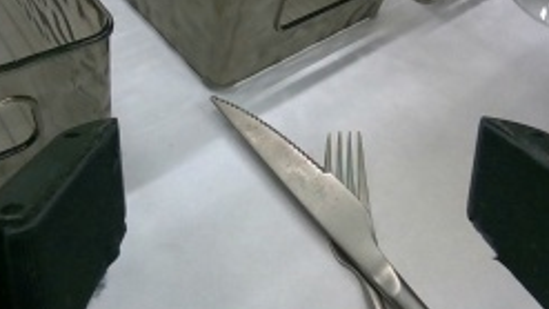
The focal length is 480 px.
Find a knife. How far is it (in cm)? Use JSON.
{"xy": [330, 203], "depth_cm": 22.7}
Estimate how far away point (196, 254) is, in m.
0.207
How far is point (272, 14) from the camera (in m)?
0.243
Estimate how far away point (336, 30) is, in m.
0.312
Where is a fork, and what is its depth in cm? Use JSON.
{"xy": [347, 170], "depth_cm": 24.9}
